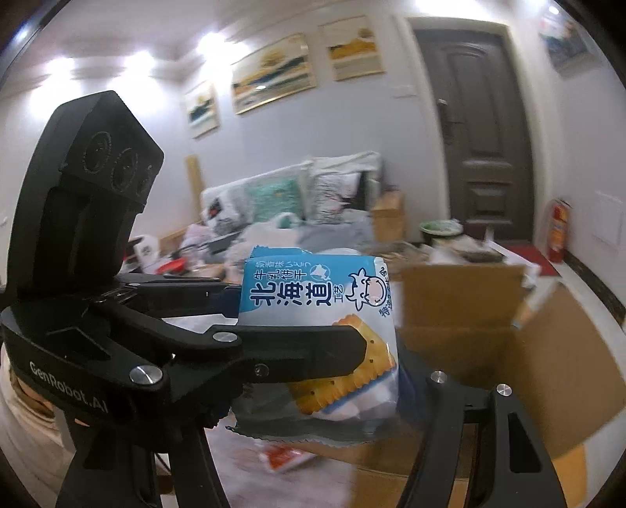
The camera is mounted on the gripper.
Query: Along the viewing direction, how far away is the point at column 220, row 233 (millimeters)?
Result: 2105 millimeters
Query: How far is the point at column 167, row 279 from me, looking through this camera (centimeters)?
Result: 11 centimeters
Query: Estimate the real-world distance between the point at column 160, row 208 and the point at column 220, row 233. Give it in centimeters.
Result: 69 centimeters
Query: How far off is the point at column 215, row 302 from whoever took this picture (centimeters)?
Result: 12 centimeters
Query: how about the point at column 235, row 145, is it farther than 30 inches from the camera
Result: yes
